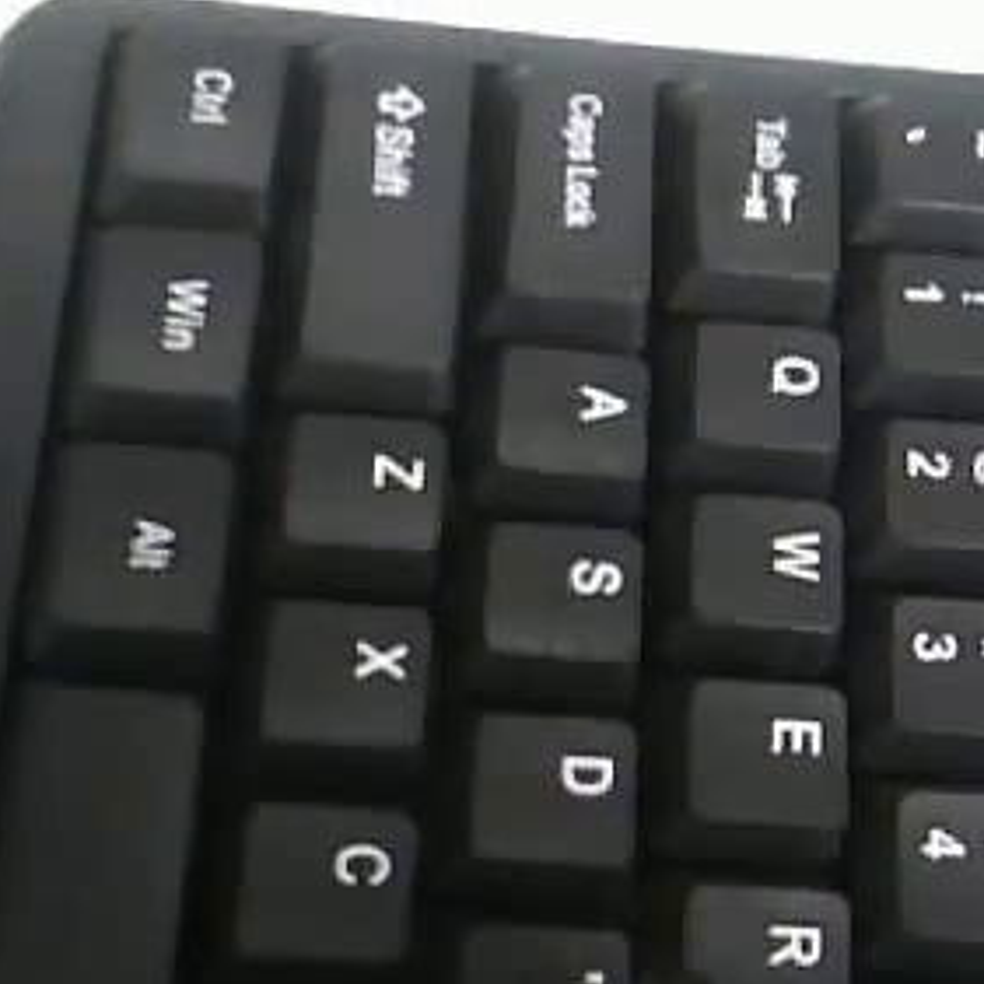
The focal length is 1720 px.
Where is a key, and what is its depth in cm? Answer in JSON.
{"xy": [169, 299], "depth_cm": 16.4}
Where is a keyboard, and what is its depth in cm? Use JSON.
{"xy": [492, 509], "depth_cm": 16.2}
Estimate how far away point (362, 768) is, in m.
0.151
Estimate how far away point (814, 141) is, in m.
0.177
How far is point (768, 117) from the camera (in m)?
0.178
